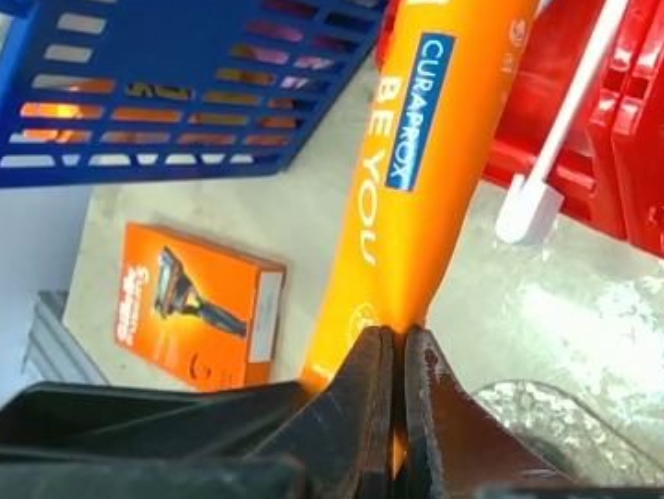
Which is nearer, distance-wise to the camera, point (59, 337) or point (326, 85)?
point (326, 85)

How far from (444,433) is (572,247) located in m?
0.263

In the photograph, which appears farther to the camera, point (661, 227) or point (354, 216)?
point (661, 227)

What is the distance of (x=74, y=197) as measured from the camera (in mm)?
742

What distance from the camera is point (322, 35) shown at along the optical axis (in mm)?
401

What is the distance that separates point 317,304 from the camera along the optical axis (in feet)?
1.515

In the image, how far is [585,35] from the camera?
0.322 metres

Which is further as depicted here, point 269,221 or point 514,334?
point 269,221

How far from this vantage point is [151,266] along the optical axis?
1.860ft

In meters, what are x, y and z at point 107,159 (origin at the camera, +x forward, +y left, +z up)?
(0.425, 0.126, 0.051)

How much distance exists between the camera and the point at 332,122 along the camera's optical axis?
45.5 centimetres

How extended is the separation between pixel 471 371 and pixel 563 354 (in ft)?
0.181

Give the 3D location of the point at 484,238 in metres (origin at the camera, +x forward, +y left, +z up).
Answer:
(0.369, -0.079, 0.006)

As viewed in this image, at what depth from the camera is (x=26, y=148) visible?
358 millimetres

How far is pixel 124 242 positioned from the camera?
60.0cm

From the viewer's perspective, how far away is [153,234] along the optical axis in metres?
0.564

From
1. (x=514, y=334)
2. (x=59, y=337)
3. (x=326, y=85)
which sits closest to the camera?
(x=514, y=334)

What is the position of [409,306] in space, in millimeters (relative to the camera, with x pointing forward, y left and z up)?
(146, -16, -12)

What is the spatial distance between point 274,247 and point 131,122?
0.146 metres

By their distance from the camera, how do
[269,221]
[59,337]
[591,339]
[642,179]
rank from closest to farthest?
[642,179] < [591,339] < [269,221] < [59,337]

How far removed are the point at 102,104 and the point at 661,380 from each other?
285 millimetres

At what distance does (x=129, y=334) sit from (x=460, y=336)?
31.3cm

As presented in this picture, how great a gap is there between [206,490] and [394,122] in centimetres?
11.8
